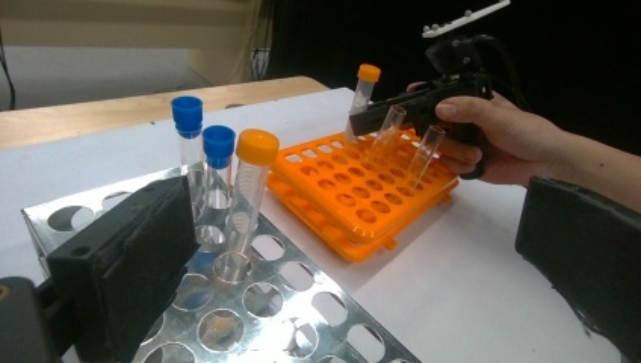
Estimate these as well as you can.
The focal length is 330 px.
Quick one: depth of point (351, 74)? Report lengths in cm.
138.3 cm or so.
20 cm — is the metal rack at (303, 301) closer than that to the camera? Answer yes or no.
Yes
For this image, determine the depth of point (38, 177). Report lengths in cm.
Approximately 26.8 cm.
the depth at point (154, 65)? Report lengths in cm.
Maybe 205.4 cm.
What is the distance between the camera and point (343, 248)? Report lengths in cm.
Point (343, 248) sits about 27.2 cm away.
what's the real distance the metal rack at (303, 301) to point (351, 74)
Report lengths in cm.
133.1 cm
